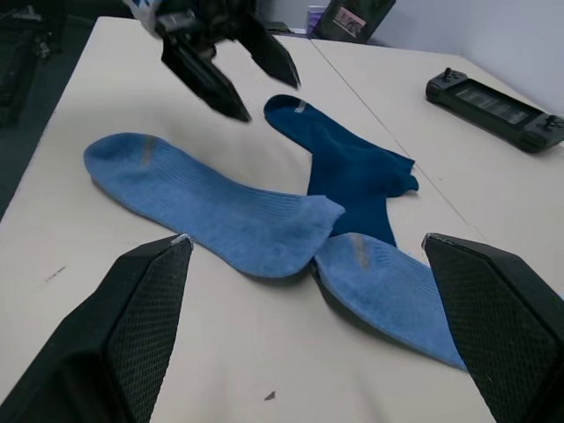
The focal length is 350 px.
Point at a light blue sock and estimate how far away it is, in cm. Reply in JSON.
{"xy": [267, 233], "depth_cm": 26.9}
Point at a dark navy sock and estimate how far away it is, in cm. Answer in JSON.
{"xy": [355, 172], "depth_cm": 34.4}
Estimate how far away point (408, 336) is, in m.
0.221
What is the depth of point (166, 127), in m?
0.366
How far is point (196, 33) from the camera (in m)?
0.263
